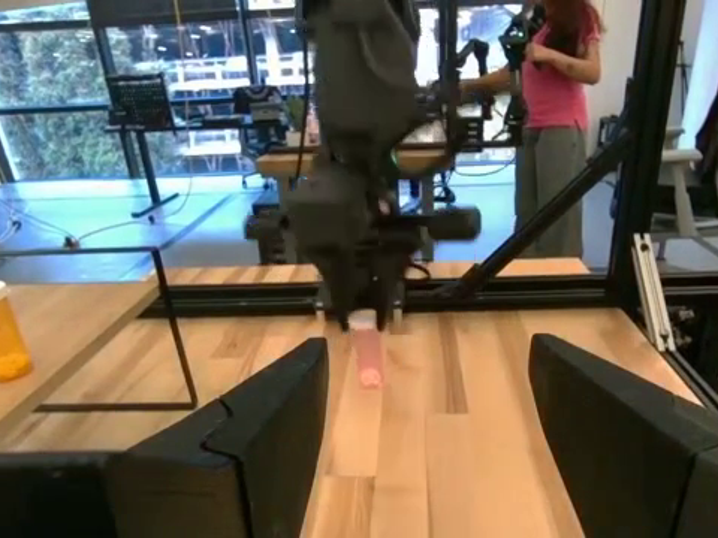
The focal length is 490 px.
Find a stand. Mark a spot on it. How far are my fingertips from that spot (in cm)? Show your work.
Where the fingertips would meet: at (428, 358), depth: about 11.0 cm
Stand: at (141, 109), depth: about 387.1 cm
Forward = object depth - fingertip depth = 387.1 - 11.0 = 376.1 cm
Right of the fingertips: about -195.9 cm
Down from the fingertips: about -133.9 cm
Total distance = sqrt(forward^2 + right^2 + down^2) = sqrt(376.1^2 + (-195.9)^2 + (-133.9)^2) = 444.7 cm
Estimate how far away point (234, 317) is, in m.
0.701
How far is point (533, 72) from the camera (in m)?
1.858
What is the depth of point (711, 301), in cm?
66.2
